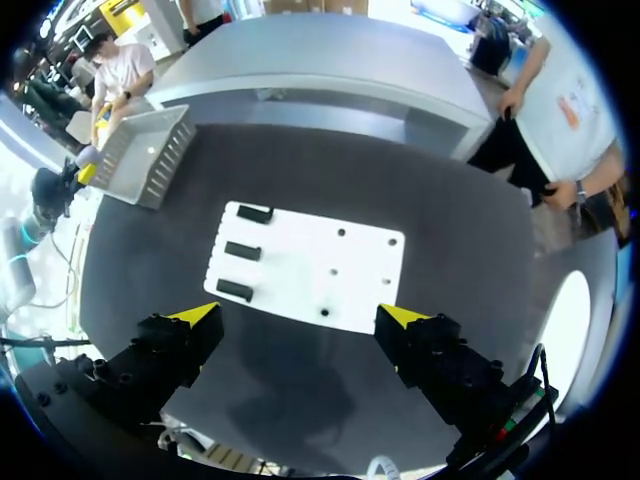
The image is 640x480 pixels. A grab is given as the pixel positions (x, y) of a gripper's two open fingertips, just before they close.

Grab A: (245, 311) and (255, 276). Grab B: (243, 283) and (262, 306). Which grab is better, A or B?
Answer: A

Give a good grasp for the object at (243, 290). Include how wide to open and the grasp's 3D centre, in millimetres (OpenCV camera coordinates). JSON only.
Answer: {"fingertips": [[234, 301], [242, 276]], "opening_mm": 42, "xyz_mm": [-107, 85, 305]}

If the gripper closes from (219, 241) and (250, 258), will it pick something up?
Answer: No

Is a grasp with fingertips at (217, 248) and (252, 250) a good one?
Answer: No

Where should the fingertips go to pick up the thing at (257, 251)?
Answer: [[244, 265], [250, 240]]

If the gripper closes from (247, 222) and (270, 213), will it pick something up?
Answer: No

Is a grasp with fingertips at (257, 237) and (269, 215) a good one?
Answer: No

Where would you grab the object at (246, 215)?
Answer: [[255, 230], [262, 206]]

